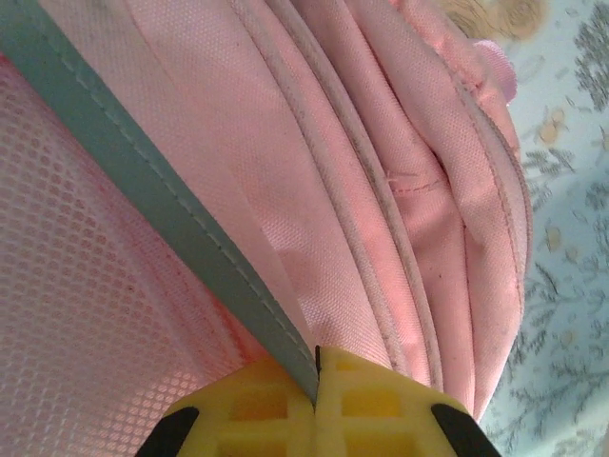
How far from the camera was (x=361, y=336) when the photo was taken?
10.7 cm

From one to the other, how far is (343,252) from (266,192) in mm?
29

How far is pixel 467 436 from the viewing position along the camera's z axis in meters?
0.055

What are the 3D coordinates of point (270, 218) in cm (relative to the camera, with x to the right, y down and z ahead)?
(-1.0, -0.3, 10.5)

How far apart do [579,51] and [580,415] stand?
0.755 feet

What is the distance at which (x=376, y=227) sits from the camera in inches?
4.92

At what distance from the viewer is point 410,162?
0.442 feet

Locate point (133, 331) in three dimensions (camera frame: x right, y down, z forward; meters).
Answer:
(-0.040, 0.024, 0.084)

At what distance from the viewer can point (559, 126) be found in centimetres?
21.1

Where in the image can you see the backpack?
(400, 189)

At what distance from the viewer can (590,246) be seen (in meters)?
0.229

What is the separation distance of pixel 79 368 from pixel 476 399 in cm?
13.4

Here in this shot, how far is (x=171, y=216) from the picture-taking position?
6.3 centimetres

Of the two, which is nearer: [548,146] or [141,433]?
[141,433]

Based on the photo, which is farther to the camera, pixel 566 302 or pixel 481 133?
pixel 566 302

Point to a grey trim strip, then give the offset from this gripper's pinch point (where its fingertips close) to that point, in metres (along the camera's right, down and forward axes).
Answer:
(172,199), offset (-0.025, -0.039, -0.032)

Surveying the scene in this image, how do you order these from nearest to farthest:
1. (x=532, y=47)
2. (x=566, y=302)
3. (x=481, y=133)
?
(x=481, y=133) → (x=532, y=47) → (x=566, y=302)

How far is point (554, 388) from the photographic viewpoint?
0.777ft

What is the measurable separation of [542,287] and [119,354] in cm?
23.2
